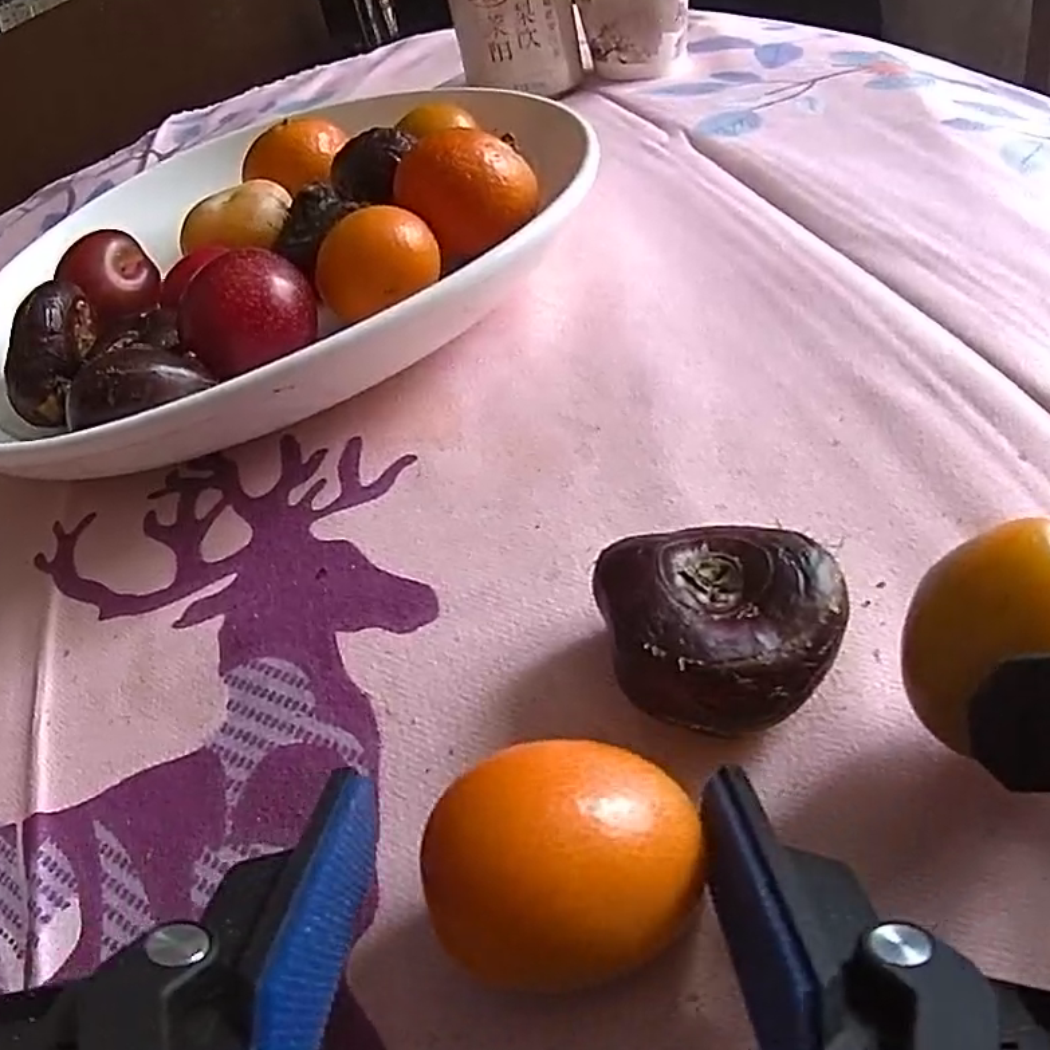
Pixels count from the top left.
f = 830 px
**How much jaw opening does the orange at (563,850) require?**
roughly 1.5 inches

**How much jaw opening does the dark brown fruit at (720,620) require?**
roughly 1.6 inches

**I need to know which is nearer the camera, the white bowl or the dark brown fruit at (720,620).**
the dark brown fruit

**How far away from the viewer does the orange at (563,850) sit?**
roughly 4.0 inches

